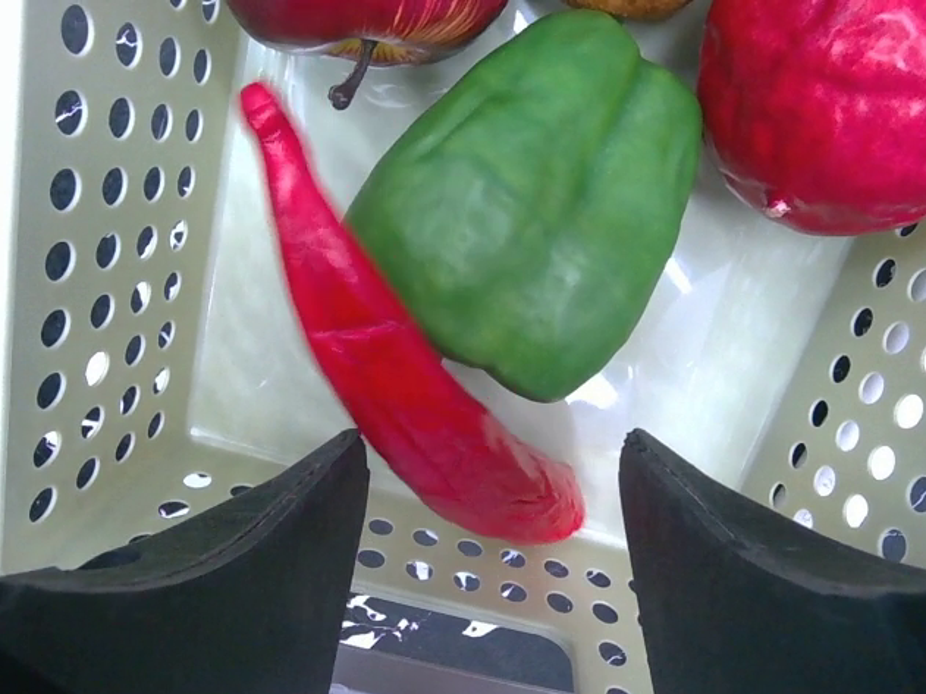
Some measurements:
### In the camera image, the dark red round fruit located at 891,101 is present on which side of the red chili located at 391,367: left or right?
right

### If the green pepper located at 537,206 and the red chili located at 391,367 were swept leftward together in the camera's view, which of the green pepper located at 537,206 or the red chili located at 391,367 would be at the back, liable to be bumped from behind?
the green pepper

